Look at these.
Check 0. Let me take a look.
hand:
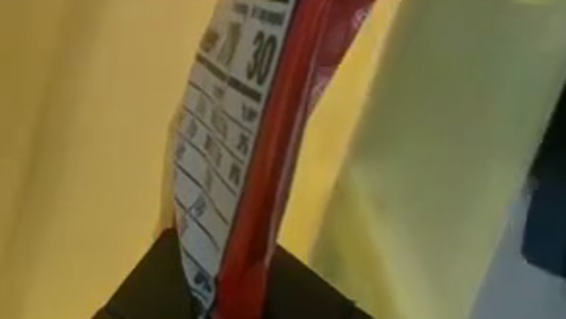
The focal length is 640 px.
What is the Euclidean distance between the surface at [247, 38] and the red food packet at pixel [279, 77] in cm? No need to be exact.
Approximately 1 centimetre.

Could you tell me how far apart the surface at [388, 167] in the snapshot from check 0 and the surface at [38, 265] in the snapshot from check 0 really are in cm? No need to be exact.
Close to 14 centimetres.

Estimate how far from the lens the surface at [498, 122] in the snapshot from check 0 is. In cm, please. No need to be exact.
Estimated at 23 centimetres.

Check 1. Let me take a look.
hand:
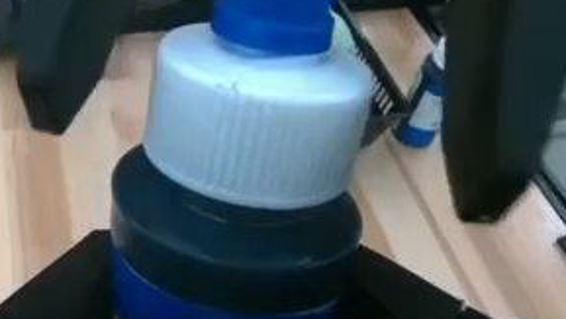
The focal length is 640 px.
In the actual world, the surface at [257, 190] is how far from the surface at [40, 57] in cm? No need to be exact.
Somewhere around 3 centimetres.

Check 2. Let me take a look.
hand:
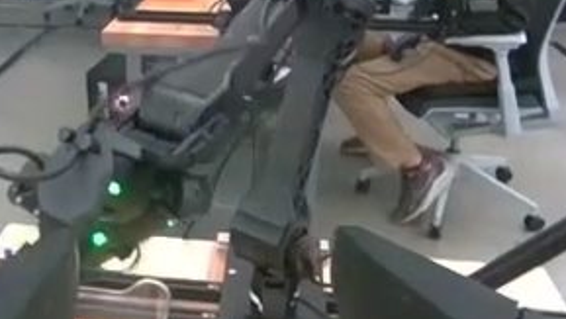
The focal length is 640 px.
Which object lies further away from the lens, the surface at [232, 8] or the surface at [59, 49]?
Farther: the surface at [59, 49]

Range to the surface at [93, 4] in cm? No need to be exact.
About 559 centimetres from the camera.

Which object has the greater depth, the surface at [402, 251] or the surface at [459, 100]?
The surface at [459, 100] is further away.

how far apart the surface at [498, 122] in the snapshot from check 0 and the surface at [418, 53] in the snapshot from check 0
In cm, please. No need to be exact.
~4 centimetres

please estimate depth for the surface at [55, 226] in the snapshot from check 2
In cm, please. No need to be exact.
It's roughly 49 centimetres from the lens.

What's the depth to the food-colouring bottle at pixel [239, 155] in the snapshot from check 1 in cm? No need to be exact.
That's 7 centimetres.

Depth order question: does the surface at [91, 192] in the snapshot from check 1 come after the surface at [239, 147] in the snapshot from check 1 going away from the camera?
Yes.

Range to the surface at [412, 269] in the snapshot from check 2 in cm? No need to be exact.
Around 9 centimetres.

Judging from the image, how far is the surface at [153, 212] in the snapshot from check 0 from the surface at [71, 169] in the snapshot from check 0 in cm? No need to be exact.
It's about 4 centimetres.

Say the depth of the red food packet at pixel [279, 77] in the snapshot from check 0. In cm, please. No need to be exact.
The depth is 7 centimetres.

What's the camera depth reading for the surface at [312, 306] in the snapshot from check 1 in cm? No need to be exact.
8 centimetres, roughly.

